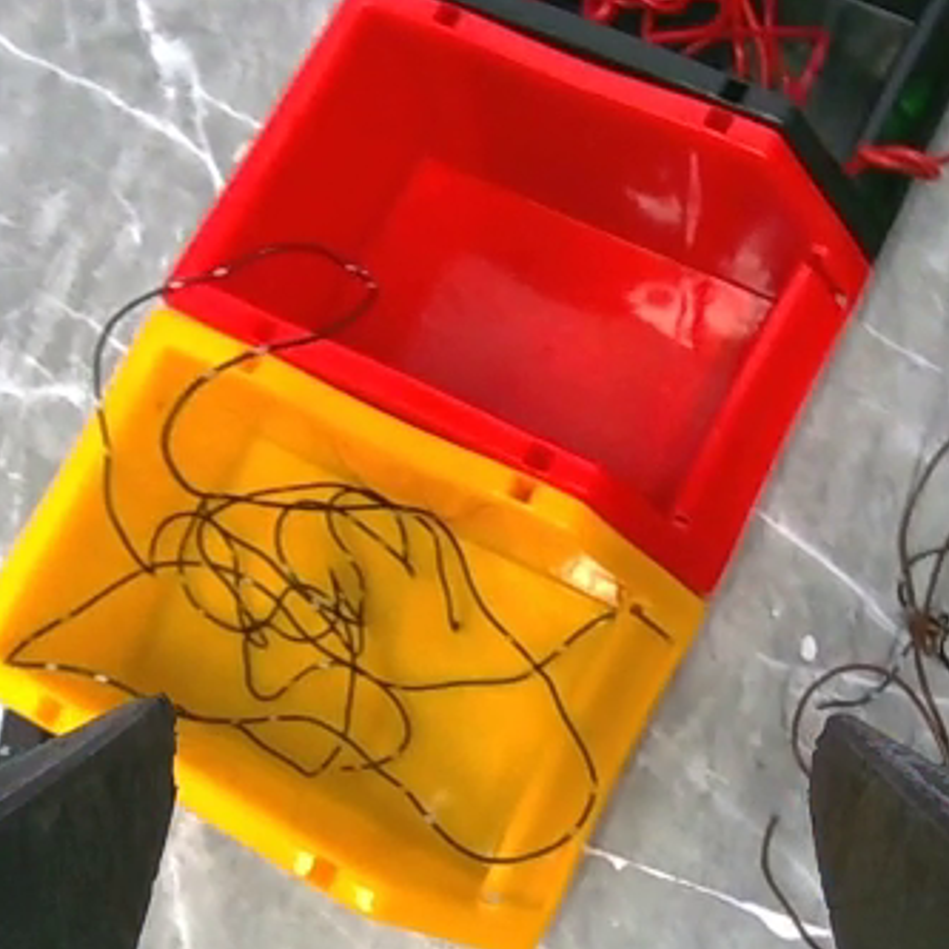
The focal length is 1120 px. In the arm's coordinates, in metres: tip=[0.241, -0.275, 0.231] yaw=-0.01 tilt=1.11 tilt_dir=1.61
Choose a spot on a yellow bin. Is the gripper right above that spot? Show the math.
Yellow bin: pixel (414, 659)
Spot straight below the gripper: (579, 806)
Error right in the image ≈ -0.057 m
Error up in the image ≈ 0.049 m
Image right, in the arm's axes = (cos(yaw), sin(yaw)) = (cos(-0.01), sin(-0.01)) = (1.000, -0.010)
Image up, in the arm's axes = (-sin(yaw), cos(yaw)) = (0.010, 1.000)
Move = error right × image right + error up × image up = -0.057 × (1.000, -0.010) + 0.049 × (0.010, 1.000) = (-0.057, 0.050) m
Goal = tip + move = (0.241, -0.275) + (-0.057, 0.050) = (0.184, -0.225) m
Distance to move = √((-0.057)² + 0.050²) = 0.076 m
Lined up (within 0.02 m)? 0.076 ≥ 0.02, so no
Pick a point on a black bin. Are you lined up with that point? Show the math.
Black bin: pixel (941, 4)
Spot straight below the gripper: (579, 806)
Error right in the image ≈ 0.115 m
Error up in the image ≈ 0.253 m
Image right, in the arm's axes = (cos(yaw), sin(yaw)) = (cos(-0.01), sin(-0.01)) = (1.000, -0.010)
Image up, in the arm's axes = (-sin(yaw), cos(yaw)) = (0.010, 1.000)
Move = error right × image right + error up × image up = 0.115 × (1.000, -0.010) + 0.253 × (0.010, 1.000) = (0.118, 0.252) m
Goal = tip + move = (0.241, -0.275) + (0.118, 0.252) = (0.359, -0.023) m
Distance to move = √(0.118² + 0.252²) = 0.278 m
Lined up (within 0.02 m)? 0.278 ≥ 0.02, so no
